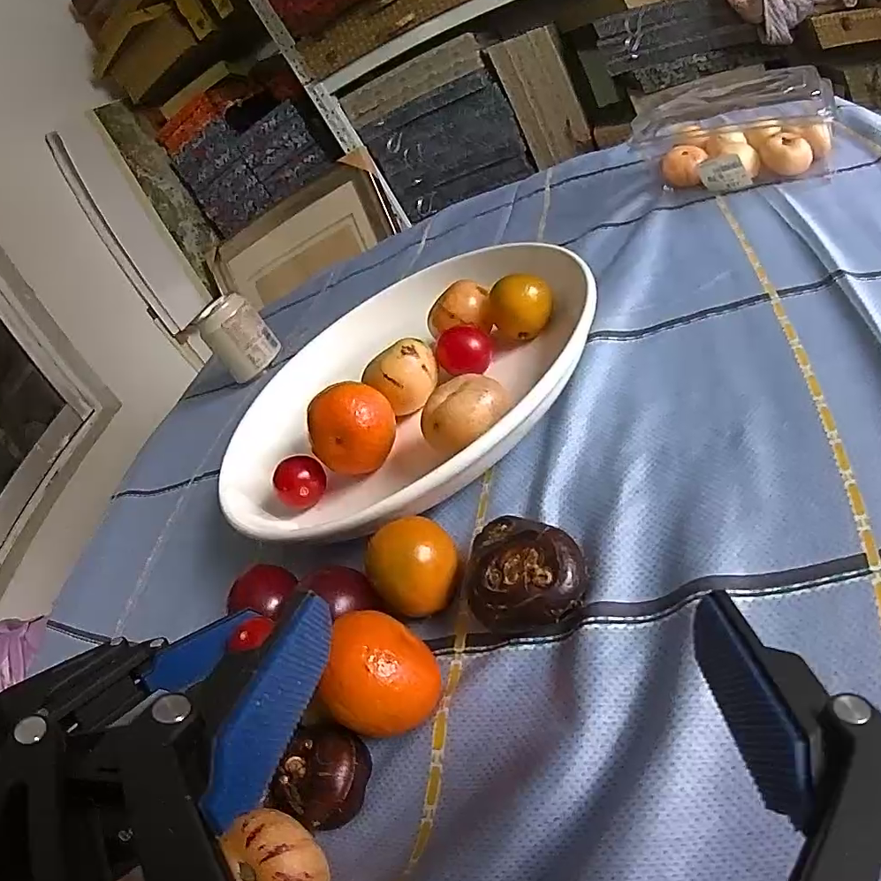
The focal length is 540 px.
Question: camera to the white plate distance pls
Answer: 40.2 centimetres.

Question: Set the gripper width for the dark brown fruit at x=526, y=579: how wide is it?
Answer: 4.3 centimetres.

